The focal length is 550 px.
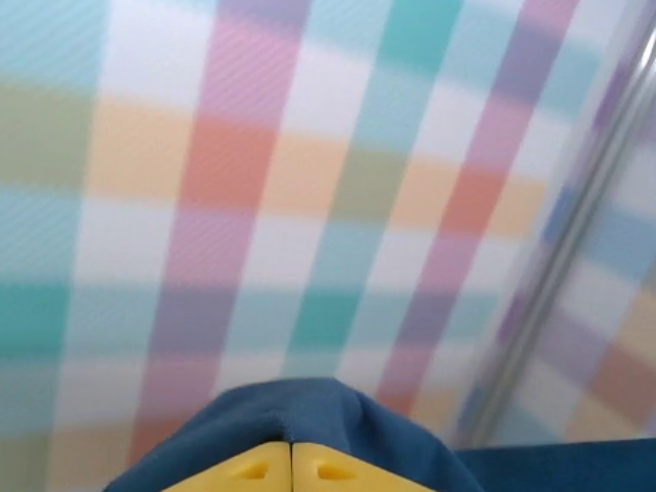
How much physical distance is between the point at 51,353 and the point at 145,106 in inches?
10.06

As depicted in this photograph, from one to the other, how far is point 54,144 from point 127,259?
127 millimetres

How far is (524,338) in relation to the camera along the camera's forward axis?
0.889 m

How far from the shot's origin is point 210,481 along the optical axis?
74 mm

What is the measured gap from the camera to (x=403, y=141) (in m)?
0.633

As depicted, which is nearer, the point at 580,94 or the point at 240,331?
the point at 240,331

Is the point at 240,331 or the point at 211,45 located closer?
the point at 211,45

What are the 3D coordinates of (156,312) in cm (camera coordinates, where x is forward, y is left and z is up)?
(55.8, 17.7, -6.9)

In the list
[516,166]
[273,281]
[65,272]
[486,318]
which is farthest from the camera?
[486,318]

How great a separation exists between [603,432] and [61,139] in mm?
800

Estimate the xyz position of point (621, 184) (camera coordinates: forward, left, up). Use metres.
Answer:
(0.812, -0.415, 0.086)

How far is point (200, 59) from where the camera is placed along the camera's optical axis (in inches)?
18.85

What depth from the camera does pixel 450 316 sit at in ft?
2.665

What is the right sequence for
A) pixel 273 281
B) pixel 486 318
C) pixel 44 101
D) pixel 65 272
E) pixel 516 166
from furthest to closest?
1. pixel 486 318
2. pixel 516 166
3. pixel 273 281
4. pixel 65 272
5. pixel 44 101

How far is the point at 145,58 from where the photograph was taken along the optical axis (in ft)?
1.490

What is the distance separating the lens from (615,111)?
79.8 centimetres

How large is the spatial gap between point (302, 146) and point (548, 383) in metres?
0.581

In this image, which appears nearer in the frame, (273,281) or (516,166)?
(273,281)

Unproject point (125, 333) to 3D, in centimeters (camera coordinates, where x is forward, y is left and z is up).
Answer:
(54.9, 20.7, -9.0)

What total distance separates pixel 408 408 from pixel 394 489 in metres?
0.819

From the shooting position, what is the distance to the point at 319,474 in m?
0.079

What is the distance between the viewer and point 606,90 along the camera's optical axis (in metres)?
0.781

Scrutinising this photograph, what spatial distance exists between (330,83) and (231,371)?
1.120 feet
